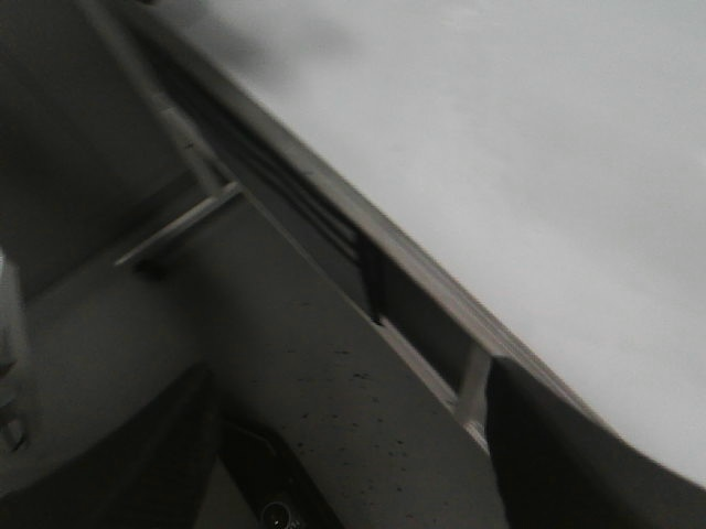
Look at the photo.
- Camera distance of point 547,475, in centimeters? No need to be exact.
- Around 9 cm.
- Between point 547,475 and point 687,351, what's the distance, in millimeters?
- I get 195 mm.
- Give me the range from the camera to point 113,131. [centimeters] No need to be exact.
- The depth is 103 cm.
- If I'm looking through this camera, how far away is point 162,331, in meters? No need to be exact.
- Roughly 1.25 m.
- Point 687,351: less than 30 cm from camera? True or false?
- true
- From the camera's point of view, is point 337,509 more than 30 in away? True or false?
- true
